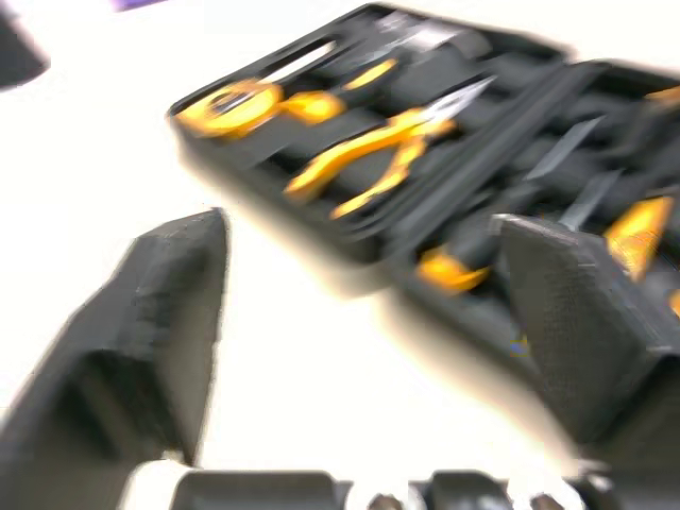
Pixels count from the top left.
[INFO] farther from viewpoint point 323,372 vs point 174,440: Point 323,372.
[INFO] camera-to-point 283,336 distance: 189 millimeters.
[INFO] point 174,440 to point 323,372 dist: 112 millimeters.
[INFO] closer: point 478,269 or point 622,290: Point 622,290.
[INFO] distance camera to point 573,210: 210 millimeters.
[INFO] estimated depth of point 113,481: 63 millimeters.
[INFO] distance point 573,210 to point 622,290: 168 millimeters.
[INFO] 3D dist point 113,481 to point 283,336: 126 millimeters.
